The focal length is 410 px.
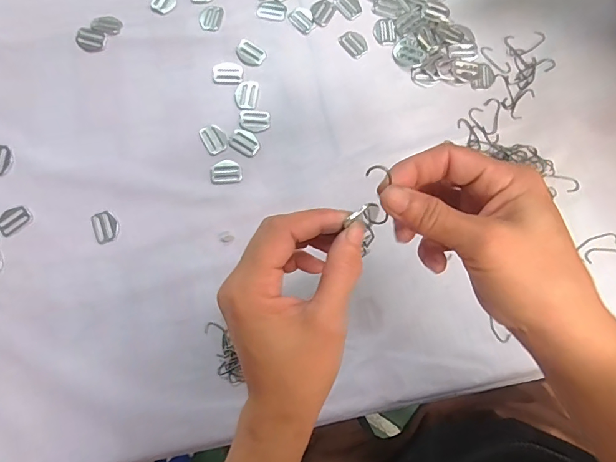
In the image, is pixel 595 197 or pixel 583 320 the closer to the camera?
pixel 583 320

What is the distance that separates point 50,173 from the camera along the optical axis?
430 mm

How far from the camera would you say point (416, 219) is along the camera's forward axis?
0.206 metres

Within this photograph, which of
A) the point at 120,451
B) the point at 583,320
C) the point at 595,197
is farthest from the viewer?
the point at 595,197

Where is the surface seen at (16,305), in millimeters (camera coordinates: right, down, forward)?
(-278, 71, 395)

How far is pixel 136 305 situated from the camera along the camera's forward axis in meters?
0.398

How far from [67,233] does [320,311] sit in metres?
0.325

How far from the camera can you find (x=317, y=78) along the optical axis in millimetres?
455

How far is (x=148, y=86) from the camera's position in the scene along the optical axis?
1.487 ft

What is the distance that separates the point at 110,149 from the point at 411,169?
34.7cm

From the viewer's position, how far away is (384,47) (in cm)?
46.3

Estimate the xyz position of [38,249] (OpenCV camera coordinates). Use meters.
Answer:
(-0.267, 0.019, 0.411)

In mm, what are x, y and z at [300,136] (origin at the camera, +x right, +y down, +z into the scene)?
(-7, -101, 442)

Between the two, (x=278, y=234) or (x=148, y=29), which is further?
(x=148, y=29)

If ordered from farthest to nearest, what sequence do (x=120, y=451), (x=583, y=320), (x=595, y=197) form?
(x=595, y=197) > (x=120, y=451) > (x=583, y=320)

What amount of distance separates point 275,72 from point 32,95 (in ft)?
0.854

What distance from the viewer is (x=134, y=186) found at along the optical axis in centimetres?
42.7

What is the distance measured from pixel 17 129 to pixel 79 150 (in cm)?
7.0

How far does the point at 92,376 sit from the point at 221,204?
20.0 cm

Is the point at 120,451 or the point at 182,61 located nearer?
the point at 120,451

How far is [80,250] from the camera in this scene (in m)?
0.410

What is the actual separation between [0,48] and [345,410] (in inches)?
20.64

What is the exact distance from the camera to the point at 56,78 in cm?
45.3
